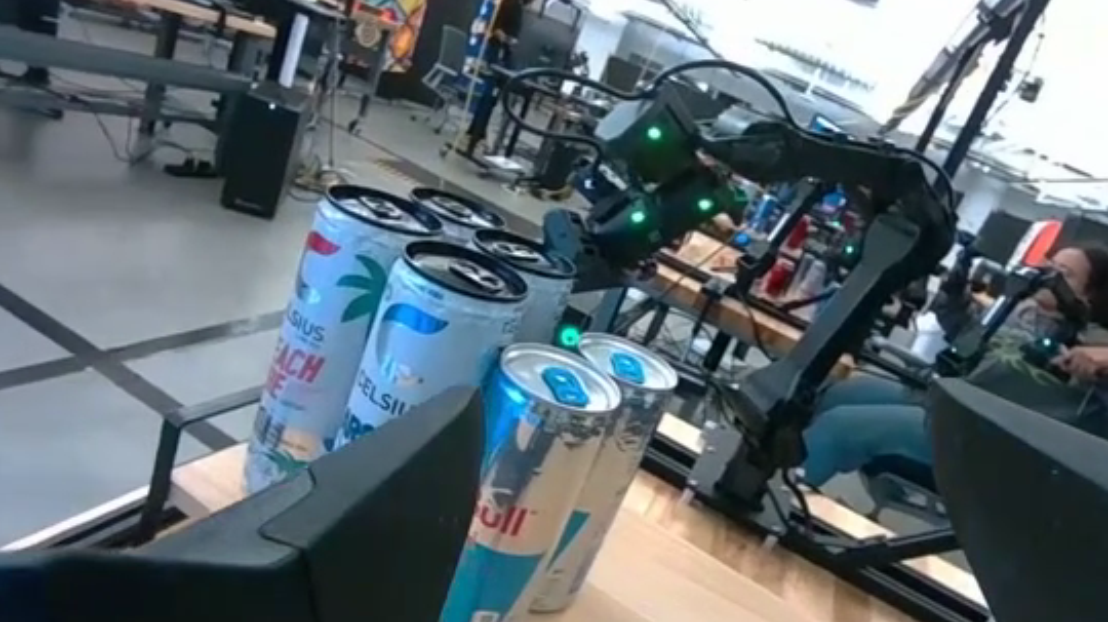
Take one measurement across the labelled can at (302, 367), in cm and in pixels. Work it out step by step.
Real size ≈ 16.0 cm
Opposite edges: (244, 482), (390, 195)
Size in pixels = sqrt((390 - 244)^2 + (482 - 195)^2) = 322 px
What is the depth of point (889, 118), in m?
4.946
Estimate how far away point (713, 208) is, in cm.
60.5
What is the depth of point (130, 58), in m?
3.039
